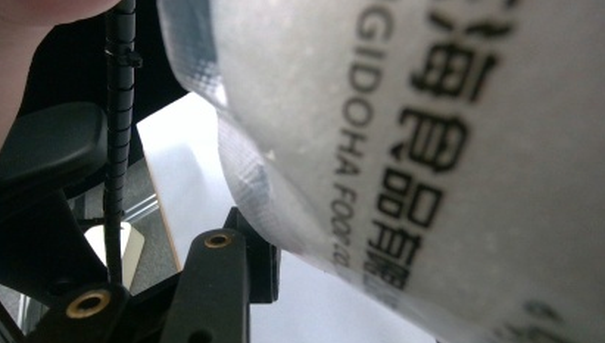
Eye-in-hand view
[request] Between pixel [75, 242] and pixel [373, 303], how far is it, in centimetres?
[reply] That's roughly 25.6 centimetres.
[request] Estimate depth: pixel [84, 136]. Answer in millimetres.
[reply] The camera is 227 millimetres from pixel [84, 136].
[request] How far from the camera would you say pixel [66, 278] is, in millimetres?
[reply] Somewhere near 290 millimetres.
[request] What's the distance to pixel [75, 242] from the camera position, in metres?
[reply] The depth is 0.276 metres.
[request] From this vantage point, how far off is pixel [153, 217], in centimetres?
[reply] Maybe 119.9 centimetres.
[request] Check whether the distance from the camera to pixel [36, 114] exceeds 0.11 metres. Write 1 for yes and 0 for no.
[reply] 1
